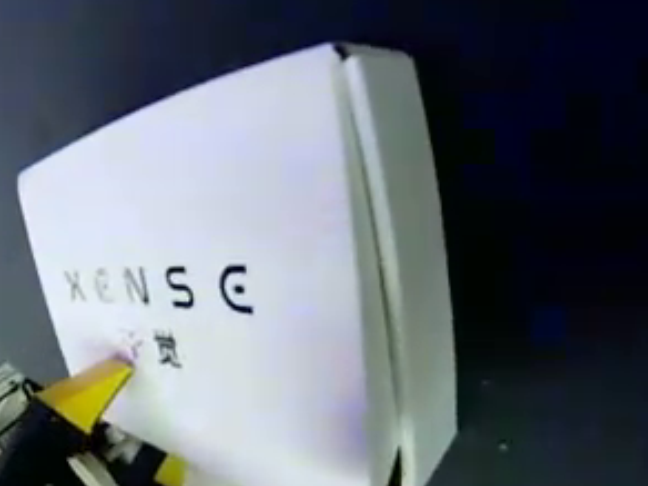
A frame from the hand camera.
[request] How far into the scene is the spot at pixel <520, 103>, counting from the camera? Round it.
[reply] The depth is 12 centimeters.
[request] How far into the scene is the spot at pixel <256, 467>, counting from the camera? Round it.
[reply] The depth is 15 centimeters.
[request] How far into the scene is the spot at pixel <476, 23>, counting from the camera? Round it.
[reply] The depth is 12 centimeters.
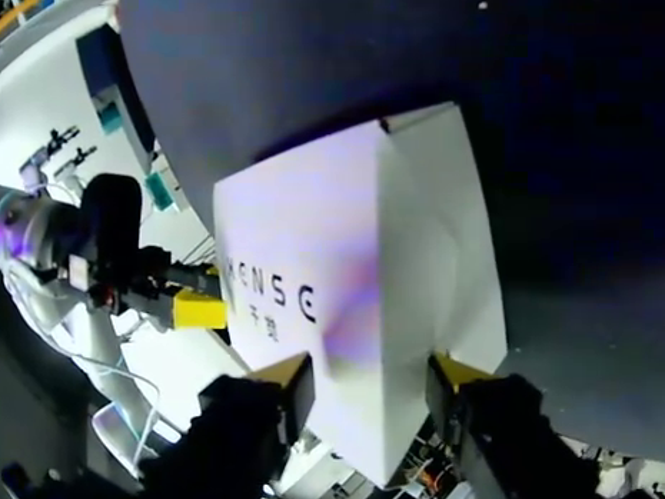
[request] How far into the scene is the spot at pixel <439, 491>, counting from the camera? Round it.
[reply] The depth is 97 centimeters.
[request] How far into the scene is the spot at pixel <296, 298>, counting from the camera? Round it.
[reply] The depth is 14 centimeters.
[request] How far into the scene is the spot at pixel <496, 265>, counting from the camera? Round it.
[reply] The depth is 12 centimeters.
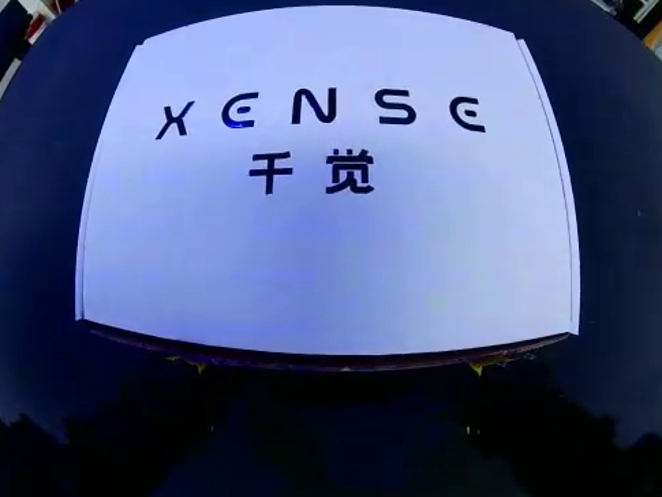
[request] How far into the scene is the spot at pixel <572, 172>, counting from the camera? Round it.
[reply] The depth is 12 centimeters.
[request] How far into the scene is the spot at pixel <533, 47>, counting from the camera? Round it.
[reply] The depth is 14 centimeters.
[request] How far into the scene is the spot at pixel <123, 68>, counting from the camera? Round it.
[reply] The depth is 14 centimeters.
